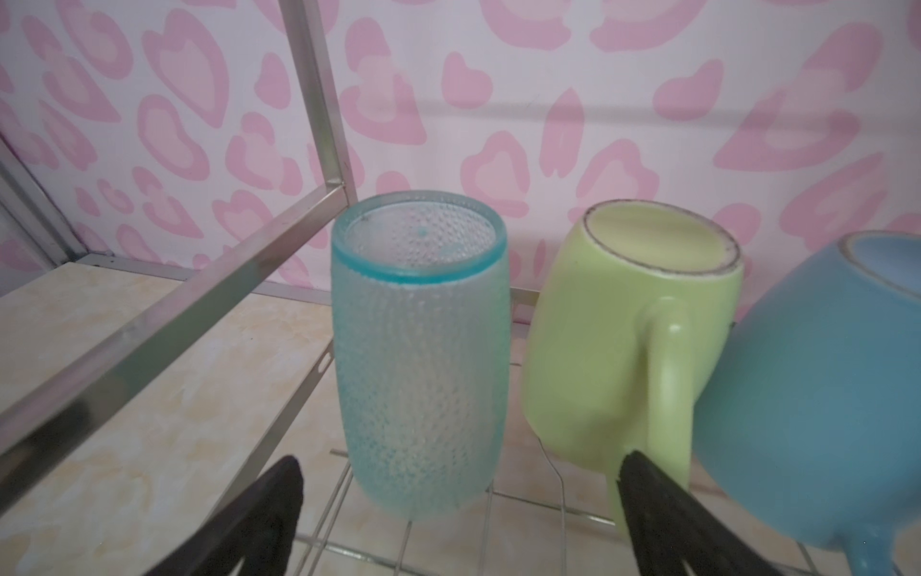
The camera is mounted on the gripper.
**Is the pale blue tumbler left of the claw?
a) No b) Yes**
b

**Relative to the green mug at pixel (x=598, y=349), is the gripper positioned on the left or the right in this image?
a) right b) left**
b

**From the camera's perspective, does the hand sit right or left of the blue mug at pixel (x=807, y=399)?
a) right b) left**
b

